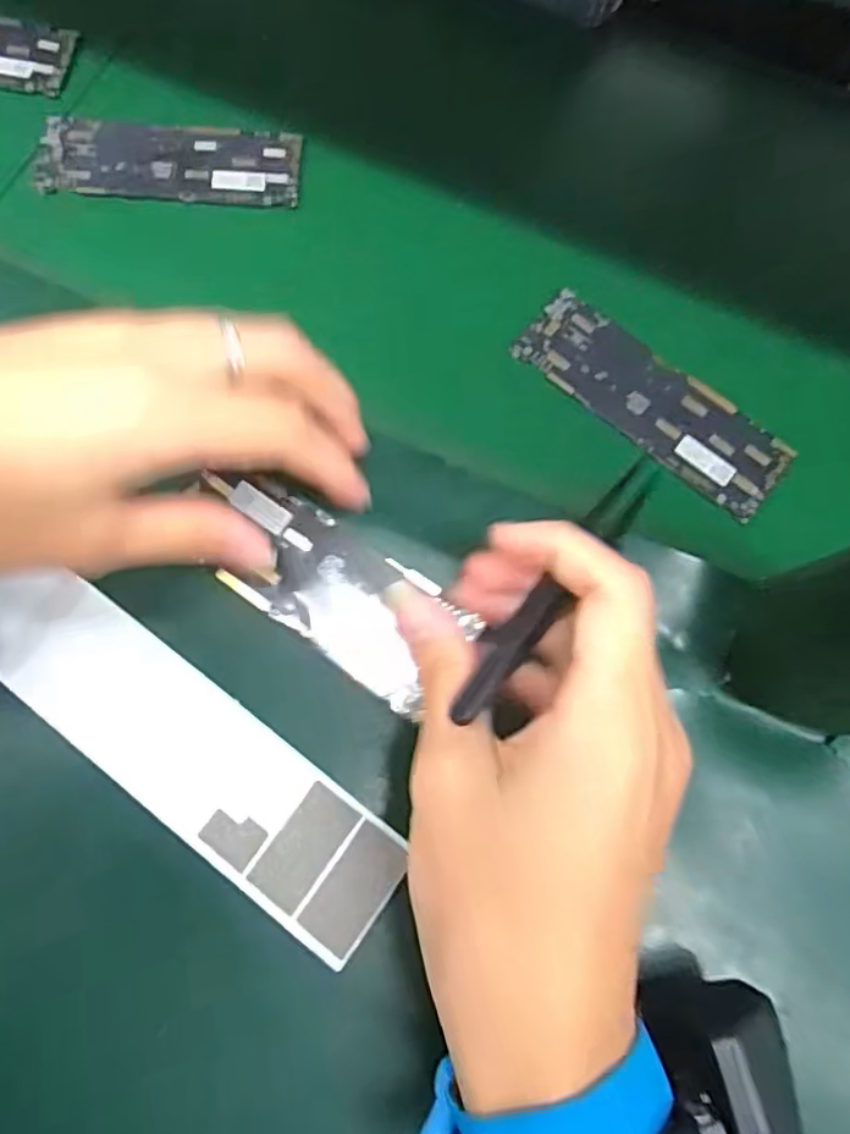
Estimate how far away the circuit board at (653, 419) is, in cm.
32.1
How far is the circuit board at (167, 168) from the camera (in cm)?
35.8
